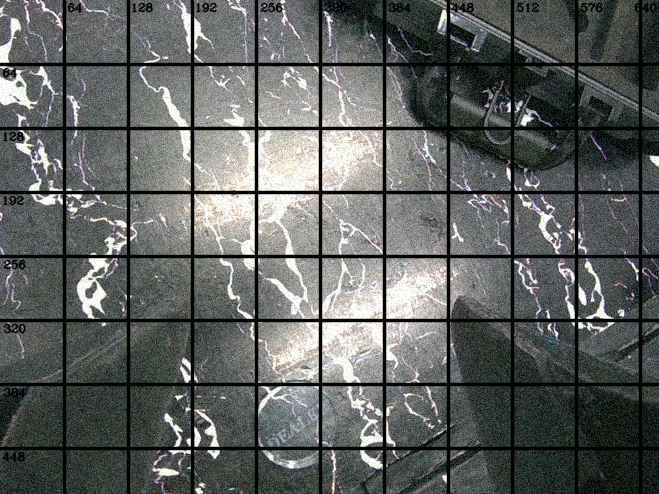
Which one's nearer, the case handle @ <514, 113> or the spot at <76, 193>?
spot at <76, 193>
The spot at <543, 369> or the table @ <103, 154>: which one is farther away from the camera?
table @ <103, 154>
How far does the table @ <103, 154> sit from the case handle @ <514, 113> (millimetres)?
315
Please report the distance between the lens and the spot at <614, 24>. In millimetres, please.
332
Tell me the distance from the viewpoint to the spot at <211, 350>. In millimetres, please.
303
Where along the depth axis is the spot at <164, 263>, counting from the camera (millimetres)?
298
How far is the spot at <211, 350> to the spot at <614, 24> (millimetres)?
379
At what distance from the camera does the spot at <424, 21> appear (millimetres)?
317
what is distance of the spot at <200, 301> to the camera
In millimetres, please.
303
